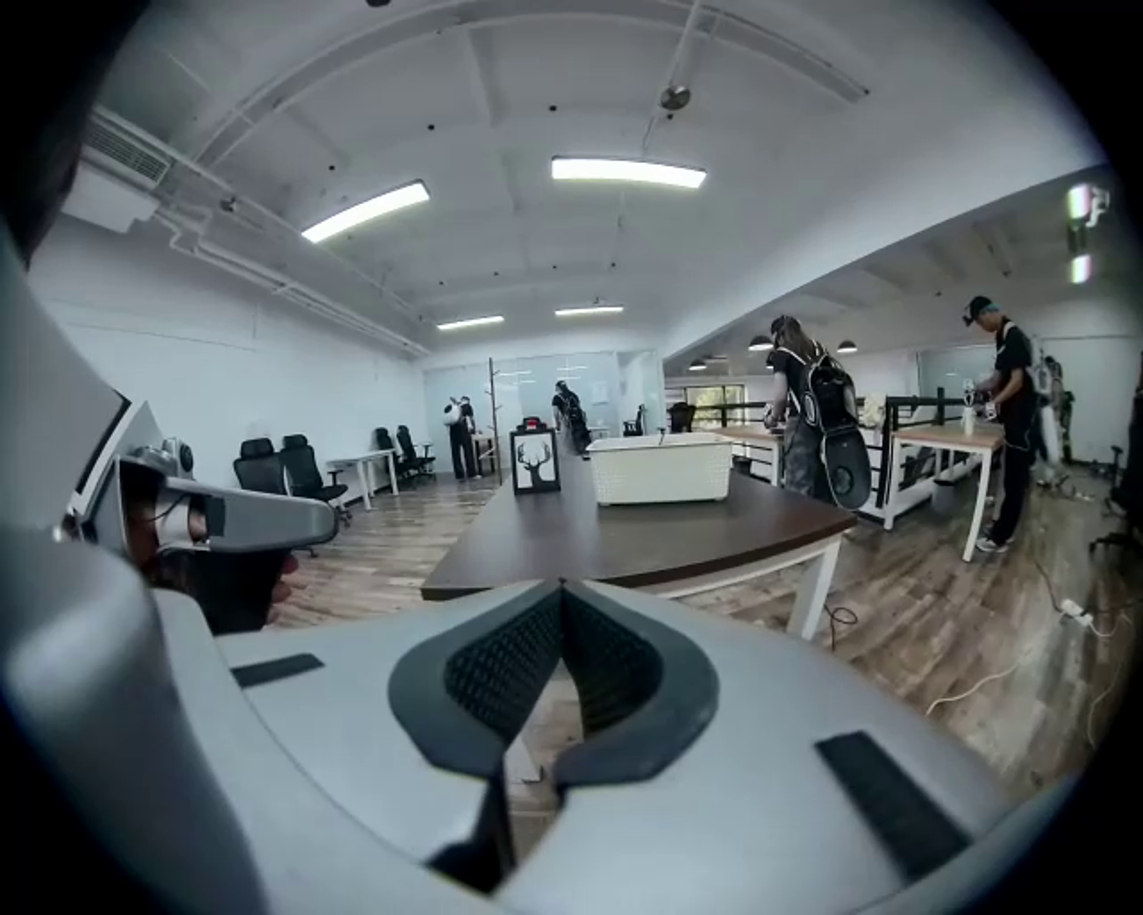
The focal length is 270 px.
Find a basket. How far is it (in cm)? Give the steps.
Pixel: (661, 470)
Edges: (592, 471), (731, 465)
Size in pixels = √((731 - 592)² + (471 - 465)²) = 139 px
True size ≈ 33.2 cm
Distance from the camera = focal length · true size / size in pixels = 270 · 33.2 / 139 = 64.5 cm
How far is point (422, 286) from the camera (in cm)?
415.2
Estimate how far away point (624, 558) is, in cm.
40.5
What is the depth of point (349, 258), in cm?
286.9
